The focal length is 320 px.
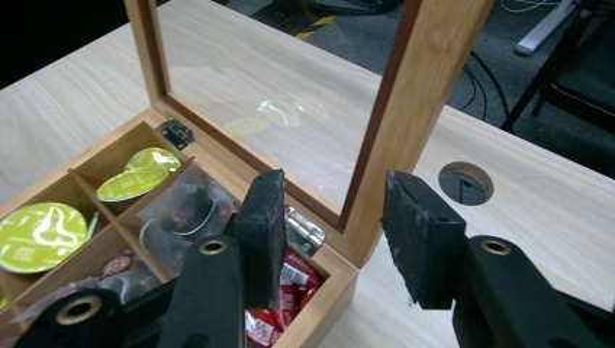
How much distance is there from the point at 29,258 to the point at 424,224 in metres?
0.265

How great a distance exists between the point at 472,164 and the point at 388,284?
15.2cm

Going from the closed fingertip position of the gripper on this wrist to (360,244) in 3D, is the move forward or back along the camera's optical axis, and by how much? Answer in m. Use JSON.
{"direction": "forward", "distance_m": 0.064}

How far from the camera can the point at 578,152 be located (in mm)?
1044

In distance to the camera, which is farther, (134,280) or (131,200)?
(131,200)

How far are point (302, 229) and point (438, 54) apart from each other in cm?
13.2

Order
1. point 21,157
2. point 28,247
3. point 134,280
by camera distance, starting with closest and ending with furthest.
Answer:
point 134,280
point 28,247
point 21,157

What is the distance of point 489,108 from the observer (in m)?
1.196

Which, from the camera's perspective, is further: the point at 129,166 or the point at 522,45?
the point at 522,45

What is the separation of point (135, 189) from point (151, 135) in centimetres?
6.6

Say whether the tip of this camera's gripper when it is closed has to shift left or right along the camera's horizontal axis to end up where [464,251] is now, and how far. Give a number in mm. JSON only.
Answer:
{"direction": "right", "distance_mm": 25}

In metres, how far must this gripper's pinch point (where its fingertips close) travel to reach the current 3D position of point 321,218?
0.082

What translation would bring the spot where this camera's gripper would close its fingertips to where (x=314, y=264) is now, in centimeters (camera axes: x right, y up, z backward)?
(-0.4, -4.9, -8.1)

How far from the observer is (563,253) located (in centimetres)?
25.7

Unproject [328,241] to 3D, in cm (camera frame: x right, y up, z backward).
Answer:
(1.3, -4.2, -19.5)

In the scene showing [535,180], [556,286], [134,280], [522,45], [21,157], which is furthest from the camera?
[522,45]

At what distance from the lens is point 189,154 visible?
0.245 m

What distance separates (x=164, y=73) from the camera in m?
0.249

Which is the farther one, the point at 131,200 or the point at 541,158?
the point at 541,158

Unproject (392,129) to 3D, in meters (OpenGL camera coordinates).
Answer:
(0.035, 0.018, -0.129)

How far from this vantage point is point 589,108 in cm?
65.1

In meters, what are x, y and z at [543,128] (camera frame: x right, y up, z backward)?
(0.841, 0.161, -1.113)

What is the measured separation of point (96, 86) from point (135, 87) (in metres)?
0.057

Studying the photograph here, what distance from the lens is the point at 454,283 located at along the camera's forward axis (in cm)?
7.1

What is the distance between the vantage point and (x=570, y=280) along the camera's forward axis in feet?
0.804

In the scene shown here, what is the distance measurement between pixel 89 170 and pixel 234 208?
0.428ft

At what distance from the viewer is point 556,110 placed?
45.33 inches
